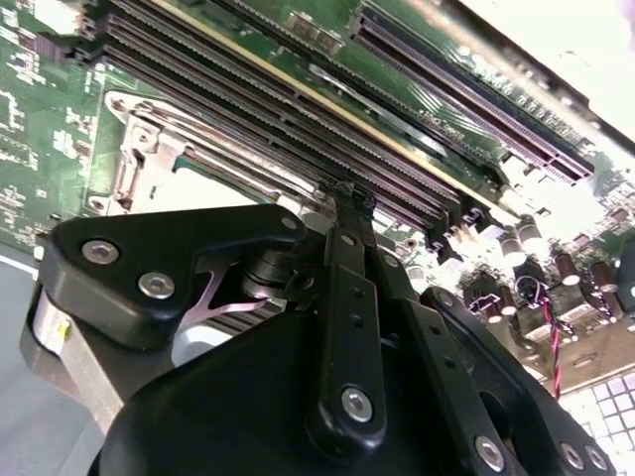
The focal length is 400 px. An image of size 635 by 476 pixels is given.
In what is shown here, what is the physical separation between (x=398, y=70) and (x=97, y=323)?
0.106 meters

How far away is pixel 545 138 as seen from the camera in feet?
0.393

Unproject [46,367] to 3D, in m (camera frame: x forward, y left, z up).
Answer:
(0.080, 0.055, -0.027)

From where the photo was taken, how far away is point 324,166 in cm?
14.5

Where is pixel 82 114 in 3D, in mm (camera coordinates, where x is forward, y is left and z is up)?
(146, 87, 46)

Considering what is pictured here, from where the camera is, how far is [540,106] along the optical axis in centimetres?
12.2

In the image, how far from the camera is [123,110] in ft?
0.463

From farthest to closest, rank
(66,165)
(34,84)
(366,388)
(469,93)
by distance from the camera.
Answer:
(66,165) > (34,84) > (469,93) > (366,388)

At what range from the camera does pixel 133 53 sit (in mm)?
126

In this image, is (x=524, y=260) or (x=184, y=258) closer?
(x=184, y=258)

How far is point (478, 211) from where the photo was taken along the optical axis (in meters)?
0.136

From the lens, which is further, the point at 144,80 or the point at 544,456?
the point at 144,80

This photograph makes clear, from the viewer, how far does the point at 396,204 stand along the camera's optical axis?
0.151 metres

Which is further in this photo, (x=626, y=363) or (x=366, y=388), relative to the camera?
(x=626, y=363)

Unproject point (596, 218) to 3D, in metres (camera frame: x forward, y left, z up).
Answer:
(0.148, -0.107, 0.007)

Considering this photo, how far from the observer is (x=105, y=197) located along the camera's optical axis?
0.566 feet

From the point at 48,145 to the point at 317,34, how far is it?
11.9 centimetres

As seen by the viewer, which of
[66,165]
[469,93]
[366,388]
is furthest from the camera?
[66,165]

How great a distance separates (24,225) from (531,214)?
0.762 feet

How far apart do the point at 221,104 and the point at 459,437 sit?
0.118 m

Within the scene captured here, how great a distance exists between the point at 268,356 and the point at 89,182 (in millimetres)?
139

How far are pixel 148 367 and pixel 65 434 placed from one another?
14.8cm

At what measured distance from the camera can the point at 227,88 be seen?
12.9 cm
